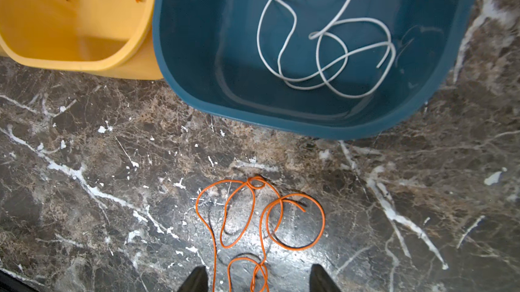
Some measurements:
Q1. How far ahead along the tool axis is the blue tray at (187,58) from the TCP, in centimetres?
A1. That'd be 10.4 centimetres.

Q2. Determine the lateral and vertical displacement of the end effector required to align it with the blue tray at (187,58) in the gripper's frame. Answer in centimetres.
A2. It's 5.0 centimetres to the left and 8.2 centimetres up in the gripper's frame.

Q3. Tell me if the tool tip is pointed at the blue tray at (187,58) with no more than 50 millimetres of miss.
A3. no

